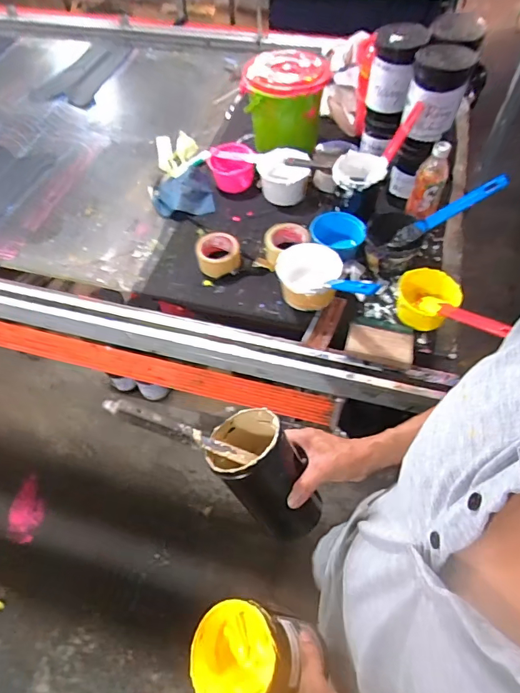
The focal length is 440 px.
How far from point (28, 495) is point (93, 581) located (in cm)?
37.4

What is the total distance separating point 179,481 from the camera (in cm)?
144.8

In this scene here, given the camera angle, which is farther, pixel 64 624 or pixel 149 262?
pixel 64 624

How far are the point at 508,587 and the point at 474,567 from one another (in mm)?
27

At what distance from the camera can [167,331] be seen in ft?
2.77

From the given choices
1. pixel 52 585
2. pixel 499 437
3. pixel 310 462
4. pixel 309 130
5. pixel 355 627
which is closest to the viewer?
pixel 499 437

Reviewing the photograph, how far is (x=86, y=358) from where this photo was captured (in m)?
1.17

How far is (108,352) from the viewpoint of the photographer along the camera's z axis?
1149 mm

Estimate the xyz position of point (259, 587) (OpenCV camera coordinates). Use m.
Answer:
(-0.003, 0.726, 1.322)

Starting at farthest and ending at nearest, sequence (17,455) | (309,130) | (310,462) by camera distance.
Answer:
1. (17,455)
2. (309,130)
3. (310,462)

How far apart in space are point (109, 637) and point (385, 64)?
157.7 centimetres

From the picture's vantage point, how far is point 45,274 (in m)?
0.99

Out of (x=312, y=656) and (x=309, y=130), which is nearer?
(x=312, y=656)

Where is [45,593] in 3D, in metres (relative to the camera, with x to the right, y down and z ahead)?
(-0.645, 0.743, 1.317)

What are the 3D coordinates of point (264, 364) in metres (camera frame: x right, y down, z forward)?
(0.007, 0.034, 0.816)

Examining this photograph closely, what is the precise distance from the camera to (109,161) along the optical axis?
45.39 inches

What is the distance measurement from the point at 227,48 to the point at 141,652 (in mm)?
1851

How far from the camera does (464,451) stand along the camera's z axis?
0.29 metres

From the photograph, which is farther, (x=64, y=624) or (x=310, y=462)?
(x=64, y=624)

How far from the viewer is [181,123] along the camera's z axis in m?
1.26

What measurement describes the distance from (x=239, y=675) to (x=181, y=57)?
1647mm

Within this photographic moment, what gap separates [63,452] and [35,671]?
62.3cm

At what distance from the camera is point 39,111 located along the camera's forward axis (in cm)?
130.6
